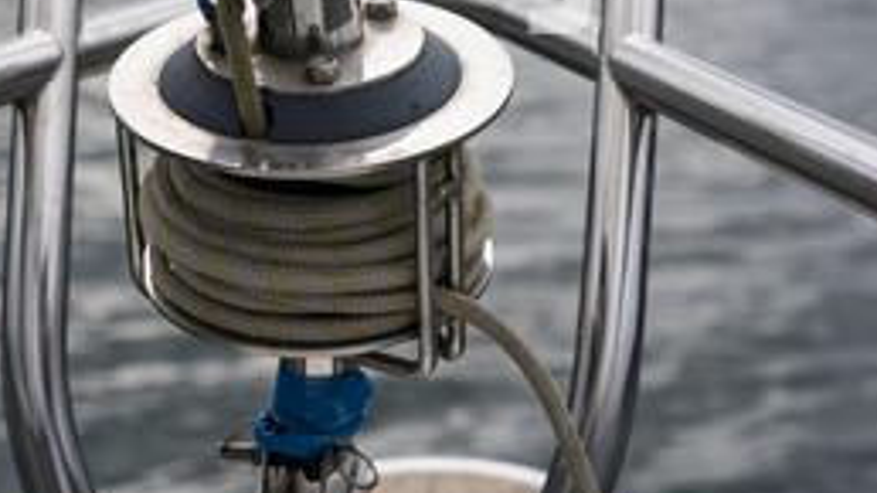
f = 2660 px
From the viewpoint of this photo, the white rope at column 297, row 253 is 111 cm away.
